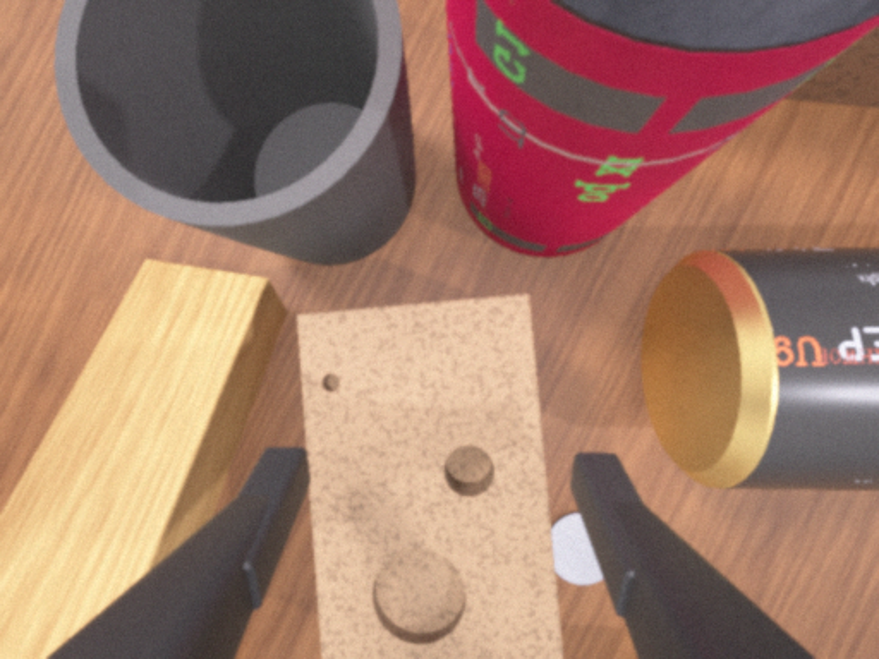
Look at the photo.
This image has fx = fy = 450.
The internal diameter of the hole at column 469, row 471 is 1.3 centimetres.
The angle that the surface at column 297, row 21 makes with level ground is 86 deg.
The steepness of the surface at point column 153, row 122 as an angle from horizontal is 86 deg.
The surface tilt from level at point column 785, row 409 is 15 deg.
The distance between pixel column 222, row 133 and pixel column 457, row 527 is 14.3 centimetres.
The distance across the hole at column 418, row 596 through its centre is 2.4 centimetres.
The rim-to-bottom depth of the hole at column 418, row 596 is 0.5 centimetres.
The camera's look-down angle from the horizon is 86 deg.
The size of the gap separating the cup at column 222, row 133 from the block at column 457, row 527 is 1.9 centimetres.
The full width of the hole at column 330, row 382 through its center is 0.5 centimetres.
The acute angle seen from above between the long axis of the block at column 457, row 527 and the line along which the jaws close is 84 deg.
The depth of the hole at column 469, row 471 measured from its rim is 1.2 centimetres.
